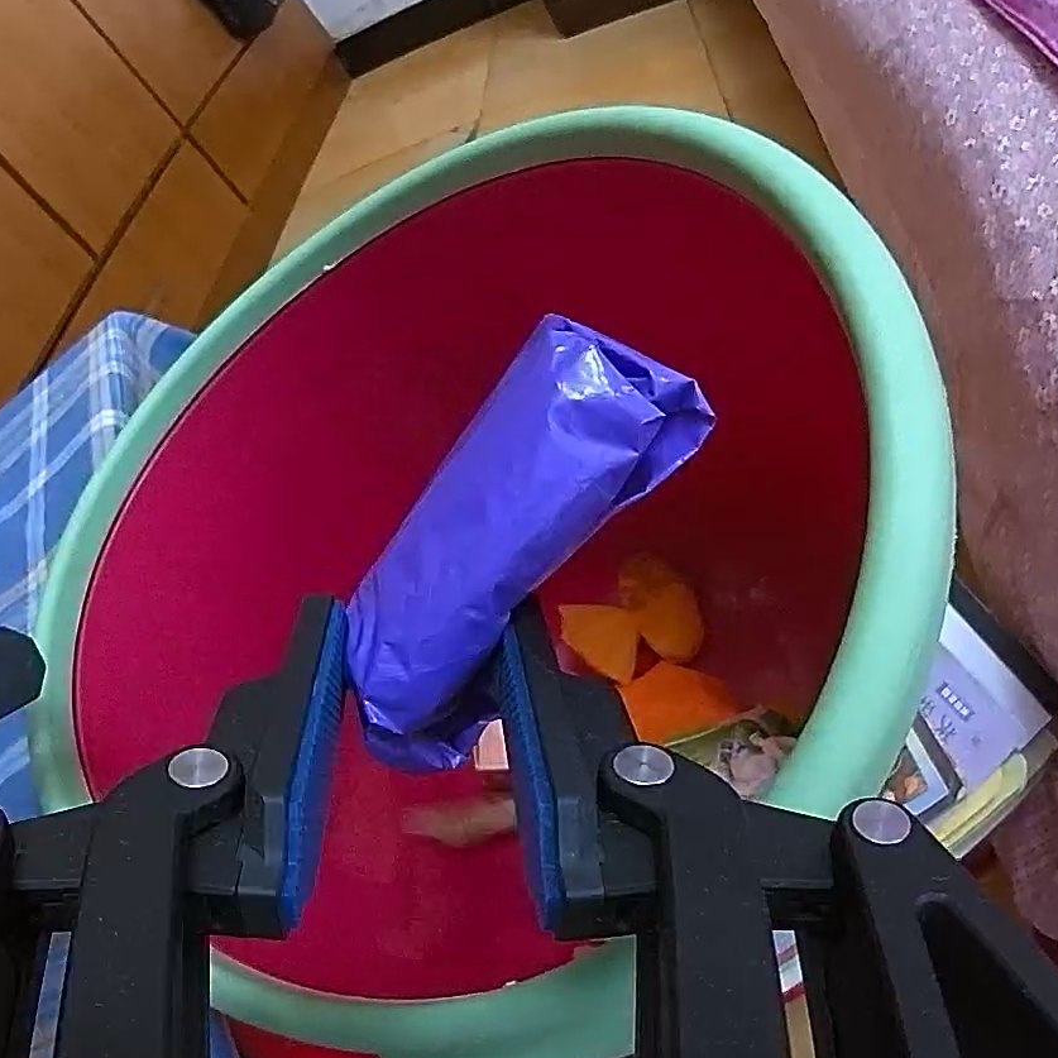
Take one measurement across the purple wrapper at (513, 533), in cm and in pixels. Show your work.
Physical span ~ 7.1 cm
Opposite edges: (368, 738), (642, 353)
Apparent span = sqrt((642 - 368)**2 + (738 - 353)**2) = 473 px
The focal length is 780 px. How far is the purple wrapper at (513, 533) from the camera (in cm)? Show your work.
Distance from the camera = focal length * physical span / apparent span = 780 * 7.1 / 473 = 11.7 cm
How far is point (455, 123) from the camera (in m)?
1.609
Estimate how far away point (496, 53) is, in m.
1.745
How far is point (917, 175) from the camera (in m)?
0.393
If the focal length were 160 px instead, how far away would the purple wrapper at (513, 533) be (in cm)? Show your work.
Distance from the camera = focal length * physical span / apparent span = 160 * 7.1 / 473 = 2.4 cm
